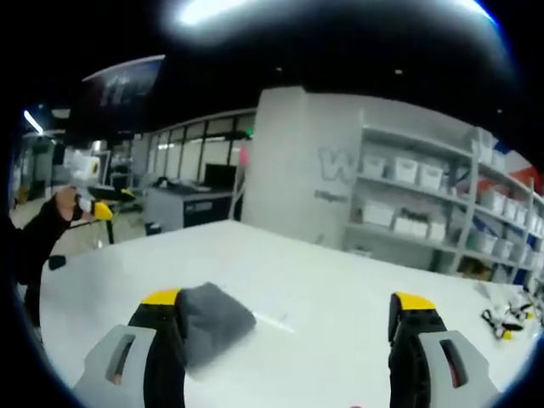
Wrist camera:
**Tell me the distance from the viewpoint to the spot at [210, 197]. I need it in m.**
2.365

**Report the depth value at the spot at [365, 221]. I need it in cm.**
204.5

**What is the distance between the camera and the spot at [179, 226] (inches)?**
81.2

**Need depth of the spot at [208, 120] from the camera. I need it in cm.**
384.9

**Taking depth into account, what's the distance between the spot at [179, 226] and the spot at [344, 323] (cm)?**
227.3

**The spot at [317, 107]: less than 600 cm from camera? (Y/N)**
Y.

